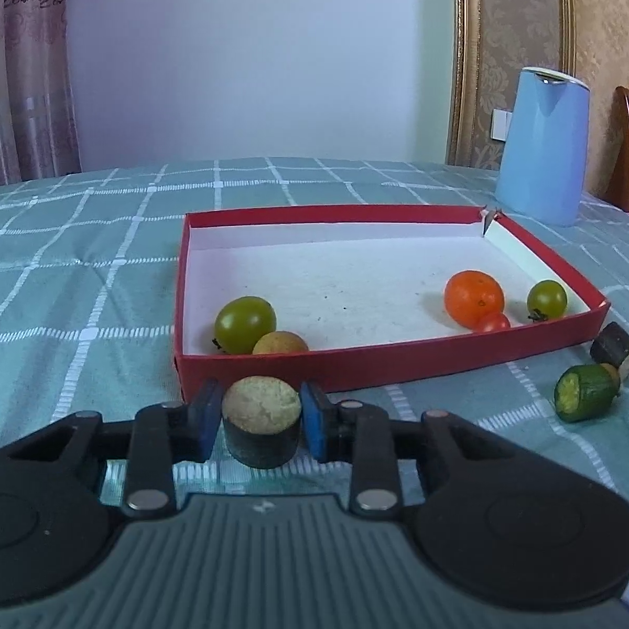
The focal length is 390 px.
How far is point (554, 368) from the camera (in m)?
0.21
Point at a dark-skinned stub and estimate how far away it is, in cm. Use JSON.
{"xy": [261, 425], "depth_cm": 12.3}
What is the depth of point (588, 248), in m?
0.38
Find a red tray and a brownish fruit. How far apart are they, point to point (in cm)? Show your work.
Red tray: at (379, 368), depth ≈ 18.8 cm
Brownish fruit: at (280, 343), depth ≈ 19.0 cm
Difference across the image ≈ 5.2 cm
Depth difference = 19.0 - 18.8 = 0.2 cm
Total distance = √(difference across the image² + depth difference²) = √(5.2² + 0.2²) = 5.2 cm
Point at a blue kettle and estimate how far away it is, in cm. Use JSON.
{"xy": [542, 145], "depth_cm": 43.0}
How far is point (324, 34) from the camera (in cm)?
93.7
